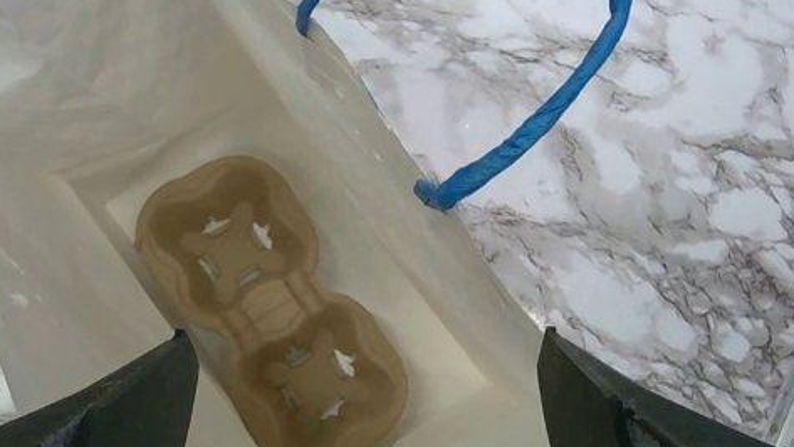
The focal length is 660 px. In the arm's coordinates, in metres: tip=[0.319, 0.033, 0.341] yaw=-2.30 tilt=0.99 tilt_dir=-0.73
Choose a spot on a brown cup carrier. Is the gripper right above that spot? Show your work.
Brown cup carrier: pixel (229, 246)
Spot straight below the gripper: (379, 347)
Gap right in the picture ≈ -0.107 m
Gap up in the picture ≈ 0.072 m
Picture right, in the arm's axes = (cos(yaw), sin(yaw)) = (cos(-2.30), sin(-2.30)) = (-0.666, -0.746)
Picture up, in the arm's axes = (-sin(yaw), cos(yaw)) = (0.746, -0.666)
Move = gap right * picture right + gap up * picture up = -0.107 * (-0.666, -0.746) + 0.072 * (0.746, -0.666) = (0.125, 0.032) m
Goal = tip + move = (0.319, 0.033) + (0.125, 0.032) = (0.444, 0.065) m
Length of the move = sqrt(0.125^2 + 0.032^2) = 0.129 m
Lined up (within 0.02 m)? 0.129 >= 0.02, so no
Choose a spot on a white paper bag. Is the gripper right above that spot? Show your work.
White paper bag: pixel (27, 99)
Spot straight below the gripper: (379, 347)
Gap right in the picture ≈ -0.153 m
Gap up in the picture ≈ 0.109 m
Picture right, in the arm's axes = (cos(yaw), sin(yaw)) = (cos(-2.30), sin(-2.30)) = (-0.666, -0.746)
Picture up, in the arm's axes = (-sin(yaw), cos(yaw)) = (0.746, -0.666)
Move = gap right * picture right + gap up * picture up = -0.153 * (-0.666, -0.746) + 0.109 * (0.746, -0.666) = (0.183, 0.042) m
Goal = tip + move = (0.319, 0.033) + (0.183, 0.042) = (0.502, 0.075) m
Length of the move = sqrt(0.183^2 + 0.042^2) = 0.188 m
Lined up (within 0.02 m)? 0.188 >= 0.02, so no
